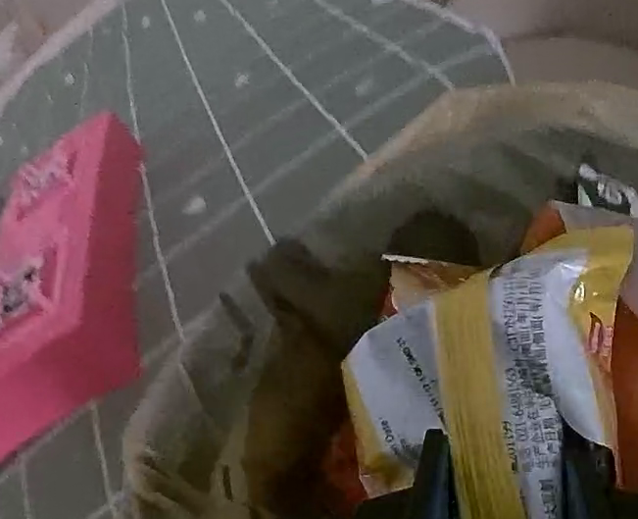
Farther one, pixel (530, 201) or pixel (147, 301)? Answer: pixel (147, 301)
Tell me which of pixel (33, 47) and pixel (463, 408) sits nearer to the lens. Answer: pixel (463, 408)
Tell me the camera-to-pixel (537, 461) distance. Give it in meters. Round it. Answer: 0.10 m
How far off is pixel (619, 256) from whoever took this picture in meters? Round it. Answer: 0.11 m
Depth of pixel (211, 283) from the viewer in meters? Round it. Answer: 0.24 m
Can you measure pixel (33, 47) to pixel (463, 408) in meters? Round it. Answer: 0.83 m
